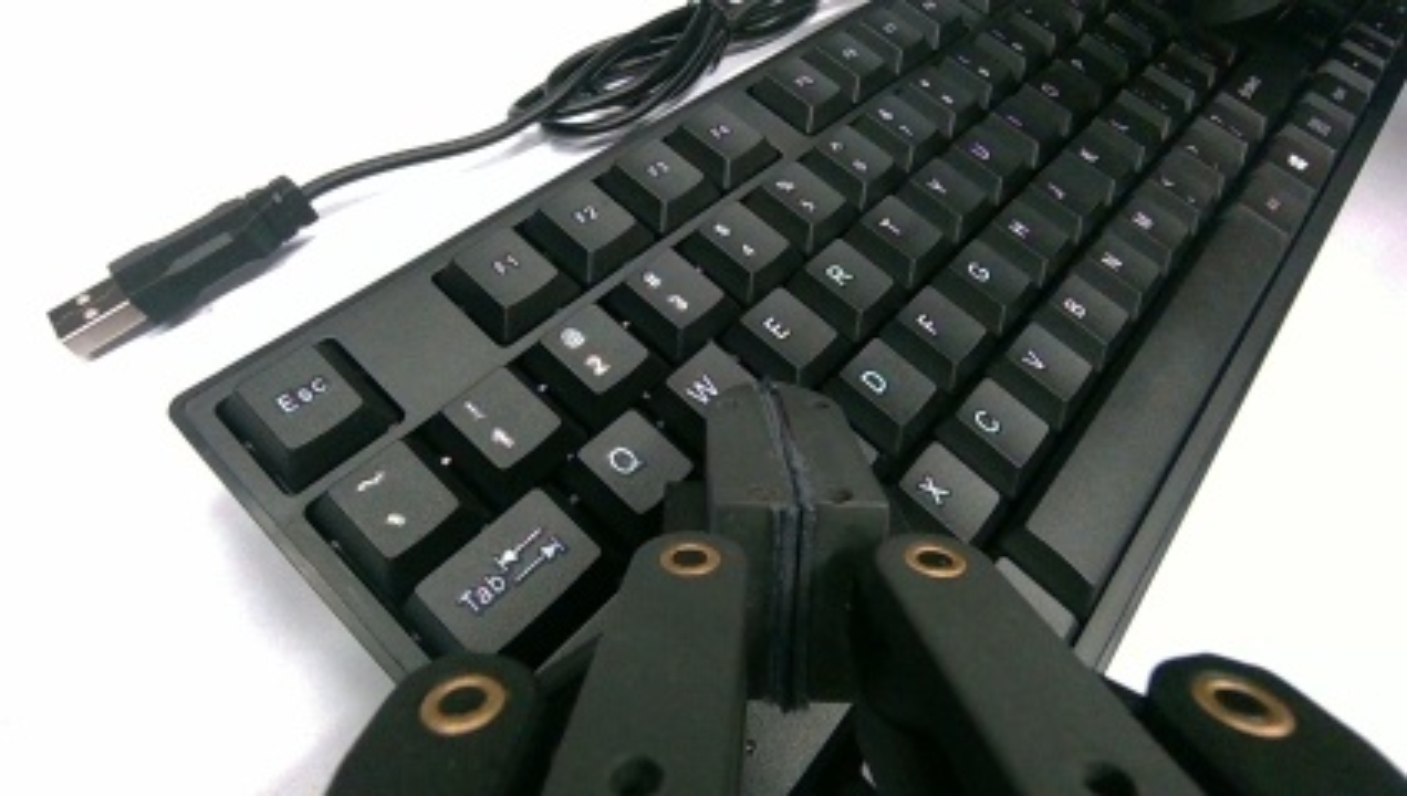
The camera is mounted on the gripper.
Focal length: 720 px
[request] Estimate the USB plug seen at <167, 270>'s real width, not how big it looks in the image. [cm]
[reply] The estimated width of the USB plug seen at <167, 270> is 1.2 cm.
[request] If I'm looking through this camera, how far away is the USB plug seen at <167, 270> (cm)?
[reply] The depth at the USB plug seen at <167, 270> is 12.6 cm.
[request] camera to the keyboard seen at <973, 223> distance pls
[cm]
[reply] The estimated depth of the keyboard seen at <973, 223> from the camera is 15.5 cm.
